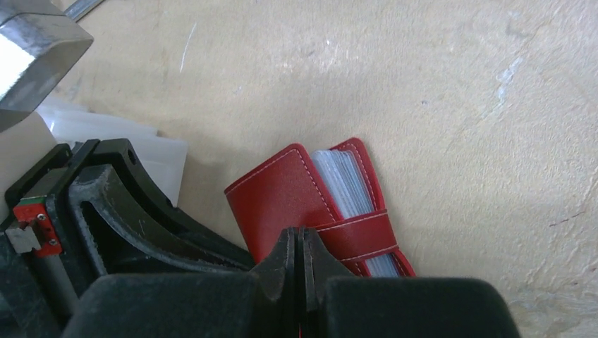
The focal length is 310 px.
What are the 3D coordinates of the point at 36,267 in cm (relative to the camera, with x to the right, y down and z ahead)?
(-8.9, 3.2, 10.0)

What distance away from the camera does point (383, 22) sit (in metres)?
0.16

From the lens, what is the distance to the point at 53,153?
0.12m

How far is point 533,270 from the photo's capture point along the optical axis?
13.5cm

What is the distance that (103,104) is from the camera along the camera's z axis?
0.27 m

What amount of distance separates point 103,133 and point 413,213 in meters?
0.21

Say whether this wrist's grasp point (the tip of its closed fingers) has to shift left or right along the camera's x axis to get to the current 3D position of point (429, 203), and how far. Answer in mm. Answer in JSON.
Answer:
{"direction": "right", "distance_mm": 65}

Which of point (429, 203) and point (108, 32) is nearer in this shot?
point (429, 203)

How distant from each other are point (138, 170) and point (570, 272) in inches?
7.76

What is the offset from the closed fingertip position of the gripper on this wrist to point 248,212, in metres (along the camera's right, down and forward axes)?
(-0.029, -0.014, 0.025)

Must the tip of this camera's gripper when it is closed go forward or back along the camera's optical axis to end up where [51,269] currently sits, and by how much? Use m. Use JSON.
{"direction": "back", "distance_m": 0.044}

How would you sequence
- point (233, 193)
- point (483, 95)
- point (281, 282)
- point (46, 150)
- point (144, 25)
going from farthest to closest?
point (144, 25), point (233, 193), point (483, 95), point (46, 150), point (281, 282)

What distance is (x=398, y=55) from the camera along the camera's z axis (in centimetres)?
15.8

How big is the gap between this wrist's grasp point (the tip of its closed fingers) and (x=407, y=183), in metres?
0.06

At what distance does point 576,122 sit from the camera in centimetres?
12.7

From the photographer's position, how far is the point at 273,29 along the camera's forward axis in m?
0.19

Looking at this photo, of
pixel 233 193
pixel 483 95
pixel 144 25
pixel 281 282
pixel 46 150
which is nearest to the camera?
pixel 281 282

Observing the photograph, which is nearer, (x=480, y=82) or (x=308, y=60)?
(x=480, y=82)

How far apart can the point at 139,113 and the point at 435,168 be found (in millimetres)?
223

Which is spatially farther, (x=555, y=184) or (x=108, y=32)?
(x=108, y=32)

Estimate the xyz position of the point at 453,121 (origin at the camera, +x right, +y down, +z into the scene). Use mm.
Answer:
(72, -25, 148)

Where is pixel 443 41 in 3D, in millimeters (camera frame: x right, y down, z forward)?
(68, -64, 148)

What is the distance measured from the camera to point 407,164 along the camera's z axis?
157 millimetres

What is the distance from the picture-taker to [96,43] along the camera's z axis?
0.878ft

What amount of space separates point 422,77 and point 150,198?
14.4cm

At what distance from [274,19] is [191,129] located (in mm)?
96

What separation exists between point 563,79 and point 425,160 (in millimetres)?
64
